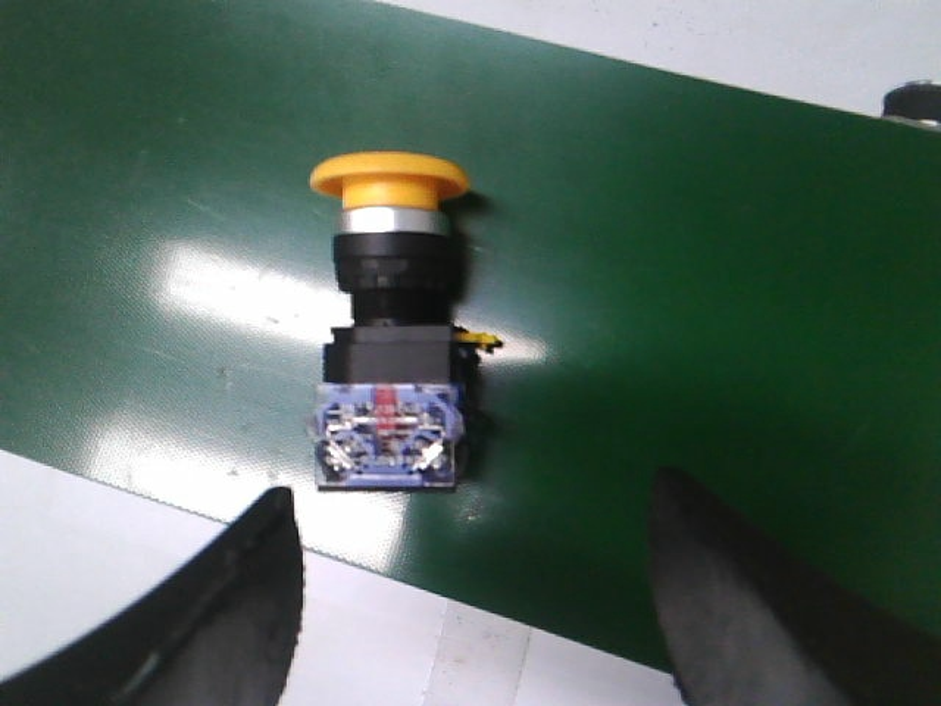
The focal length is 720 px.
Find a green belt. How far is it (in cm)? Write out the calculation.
Location: (705, 294)
Edges: (408, 583), (534, 42)
Apparent size = √((534 - 408)² + (583 - 42)²) = 555 px
True size ≈ 14.8 cm
Depth = focal length × true size / apparent size = 720 × 14.8 / 555 = 19.2 cm
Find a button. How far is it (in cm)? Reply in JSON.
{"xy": [388, 355], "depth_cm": 15.8}
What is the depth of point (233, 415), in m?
0.198
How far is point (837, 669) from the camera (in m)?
0.064
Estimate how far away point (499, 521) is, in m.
0.189
